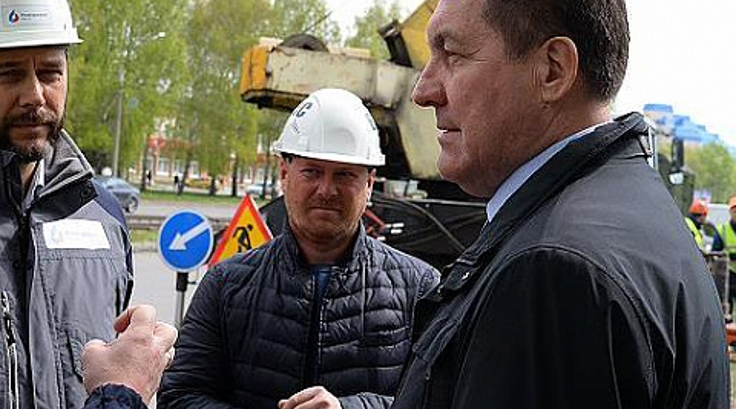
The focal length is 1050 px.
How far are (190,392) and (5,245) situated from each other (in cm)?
84

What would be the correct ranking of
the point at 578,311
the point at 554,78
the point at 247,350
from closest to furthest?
the point at 578,311 < the point at 554,78 < the point at 247,350

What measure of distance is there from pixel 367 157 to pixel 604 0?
5.55 ft

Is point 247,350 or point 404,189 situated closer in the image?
point 247,350

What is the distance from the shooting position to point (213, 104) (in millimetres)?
52288

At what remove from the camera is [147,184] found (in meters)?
66.0

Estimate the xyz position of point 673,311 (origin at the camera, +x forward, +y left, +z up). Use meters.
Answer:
(1.49, -0.42, -0.15)

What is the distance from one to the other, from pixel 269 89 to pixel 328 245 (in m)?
8.81

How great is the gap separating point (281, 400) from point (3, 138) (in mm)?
1046

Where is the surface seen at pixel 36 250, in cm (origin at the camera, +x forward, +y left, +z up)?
(239, 77, -11)

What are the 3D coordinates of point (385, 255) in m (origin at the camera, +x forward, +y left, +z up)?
(3.22, -0.05, -0.16)

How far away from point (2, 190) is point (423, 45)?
10.8m

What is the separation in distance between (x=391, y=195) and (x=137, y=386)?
10.6 metres

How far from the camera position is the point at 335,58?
1231 cm

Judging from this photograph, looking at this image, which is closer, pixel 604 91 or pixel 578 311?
pixel 578 311

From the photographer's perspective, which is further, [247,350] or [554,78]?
[247,350]

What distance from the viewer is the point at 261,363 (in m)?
2.94

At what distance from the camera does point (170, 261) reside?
7362 millimetres

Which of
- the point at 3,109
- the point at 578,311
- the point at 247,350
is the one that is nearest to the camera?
the point at 578,311

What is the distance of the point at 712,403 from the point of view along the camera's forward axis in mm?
1561

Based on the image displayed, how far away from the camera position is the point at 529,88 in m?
1.71

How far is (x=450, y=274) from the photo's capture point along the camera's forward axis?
1.69 meters

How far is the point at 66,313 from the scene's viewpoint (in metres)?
2.42
